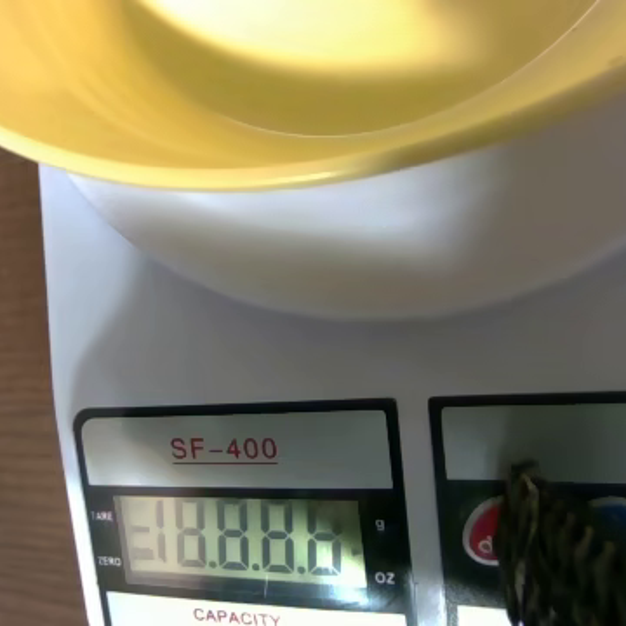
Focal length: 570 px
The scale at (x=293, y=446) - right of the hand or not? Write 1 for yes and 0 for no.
1

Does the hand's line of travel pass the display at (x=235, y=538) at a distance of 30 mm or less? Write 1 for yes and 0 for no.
1

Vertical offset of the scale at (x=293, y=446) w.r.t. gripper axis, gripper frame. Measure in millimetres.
3 up

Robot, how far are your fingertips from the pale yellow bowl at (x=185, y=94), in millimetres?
72

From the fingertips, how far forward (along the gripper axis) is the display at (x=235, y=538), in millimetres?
11

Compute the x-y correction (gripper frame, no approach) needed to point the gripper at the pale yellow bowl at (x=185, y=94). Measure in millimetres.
8 left and 63 up

